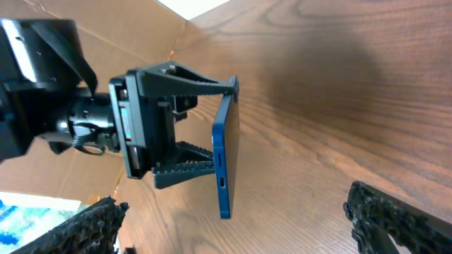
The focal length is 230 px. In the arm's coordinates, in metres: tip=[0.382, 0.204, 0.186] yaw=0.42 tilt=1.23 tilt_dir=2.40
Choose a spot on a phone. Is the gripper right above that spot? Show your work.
Phone: at (227, 125)
Going straight down, the gripper lands at: (389, 250)
Offset right in the image: about -0.018 m
Offset up in the image: about 0.061 m
Image right, in the arm's axes = (cos(yaw), sin(yaw)) = (cos(0.42), sin(0.42)) = (0.913, 0.408)
Image up, in the arm's axes = (-sin(yaw), cos(yaw)) = (-0.408, 0.913)
Move = offset right * image right + offset up * image up = -0.018 * (0.913, 0.408) + 0.061 * (-0.408, 0.913) = (-0.041, 0.048) m
New position = tip + move = (0.382, 0.204) + (-0.041, 0.048) = (0.341, 0.252) m
Distance to move = sqrt((-0.041)^2 + 0.048^2) = 0.063 m
Lined up (within 0.02 m)? 0.063 >= 0.02, so no
